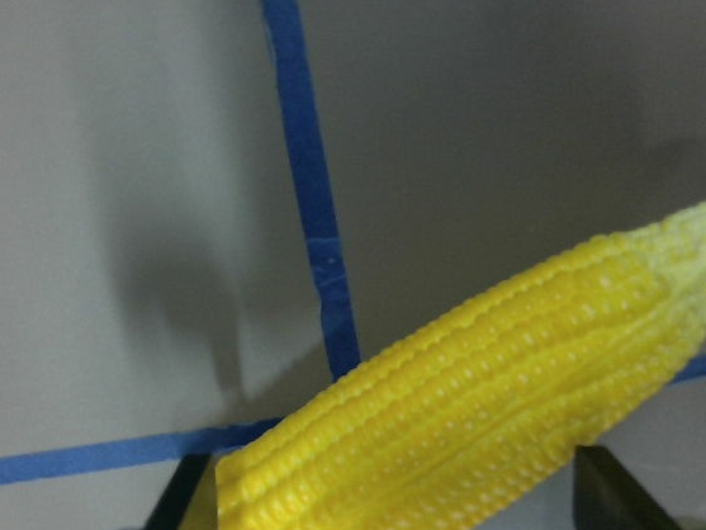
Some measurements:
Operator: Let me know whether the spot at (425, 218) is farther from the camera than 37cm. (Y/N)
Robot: N.
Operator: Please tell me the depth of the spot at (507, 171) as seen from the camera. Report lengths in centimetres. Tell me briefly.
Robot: Along the camera's viewing axis, the spot at (507, 171) is 18cm out.
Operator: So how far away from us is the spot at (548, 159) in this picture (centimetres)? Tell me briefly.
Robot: The spot at (548, 159) sits 18cm from the camera.
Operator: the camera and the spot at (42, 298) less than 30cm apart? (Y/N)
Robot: Y.
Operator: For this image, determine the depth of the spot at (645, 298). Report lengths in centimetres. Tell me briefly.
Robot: Relative to the camera, the spot at (645, 298) sits at a depth of 14cm.
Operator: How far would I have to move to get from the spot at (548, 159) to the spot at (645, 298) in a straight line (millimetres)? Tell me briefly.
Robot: The distance separating the spot at (548, 159) and the spot at (645, 298) is roughly 52mm.
